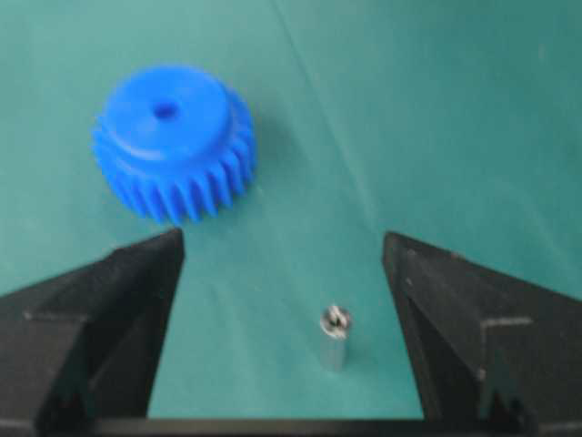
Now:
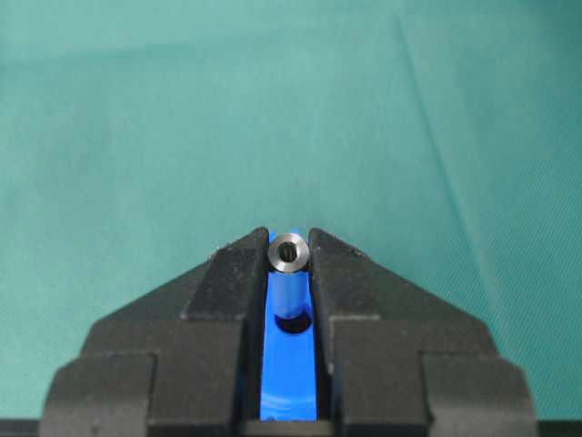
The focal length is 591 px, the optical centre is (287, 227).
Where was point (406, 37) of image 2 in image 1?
out of view
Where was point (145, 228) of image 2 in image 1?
[61, 100]
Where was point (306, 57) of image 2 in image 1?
out of view
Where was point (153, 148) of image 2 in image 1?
[65, 49]
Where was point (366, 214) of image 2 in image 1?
[233, 73]
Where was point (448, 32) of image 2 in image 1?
out of view
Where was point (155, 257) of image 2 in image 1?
[70, 117]
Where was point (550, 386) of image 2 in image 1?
[373, 162]
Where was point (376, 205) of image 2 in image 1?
[240, 66]
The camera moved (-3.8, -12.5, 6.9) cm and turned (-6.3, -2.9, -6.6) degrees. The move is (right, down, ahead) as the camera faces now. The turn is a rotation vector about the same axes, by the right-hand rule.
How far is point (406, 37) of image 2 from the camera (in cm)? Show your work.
Match in image 1: out of view, so can't triangulate
Depth ≈ 31.0 cm
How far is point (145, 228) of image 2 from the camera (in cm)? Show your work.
Match in image 1: (61, 100)
Lens distortion: small
With the camera's turn undone = (61, 100) rotated by (6.3, 2.9, 6.6) degrees = (108, 9)
Shift in y = 9 - 228 = -219 px
Pixels from centre = 9 - 227 = -218 px
Depth = (focal length × move down - pixels from centre × move ahead) / shift = (591 × (-12.5) - (-218) × 6.9) / (-219) = (-7387.5 - (-1504.2)) / (-219) = -5883.3 / (-219) = 26.9 cm
